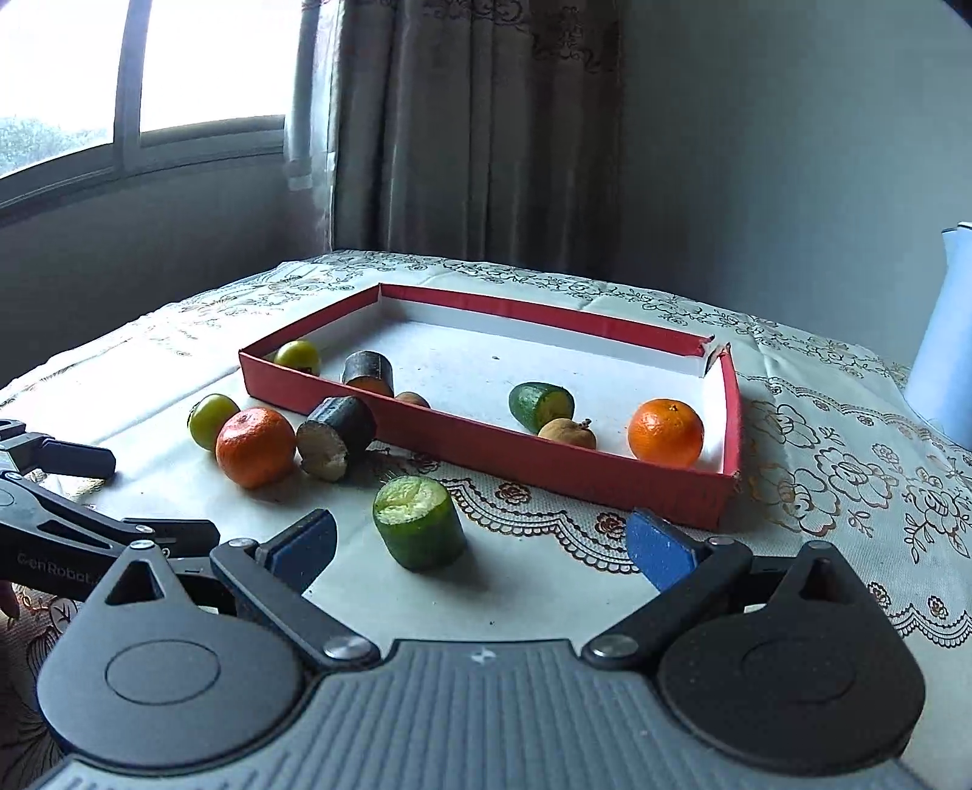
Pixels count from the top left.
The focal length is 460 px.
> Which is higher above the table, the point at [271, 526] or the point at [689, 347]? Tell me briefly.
The one that's higher is the point at [689, 347].
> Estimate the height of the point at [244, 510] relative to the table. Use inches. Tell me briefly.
Relative to the table, the height of the point at [244, 510] is 0.0 in.
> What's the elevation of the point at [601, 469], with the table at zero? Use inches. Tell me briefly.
Relative to the table, the height of the point at [601, 469] is 1.0 in.
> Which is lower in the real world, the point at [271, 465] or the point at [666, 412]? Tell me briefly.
Of the point at [271, 465] and the point at [666, 412], the point at [271, 465] is lower.
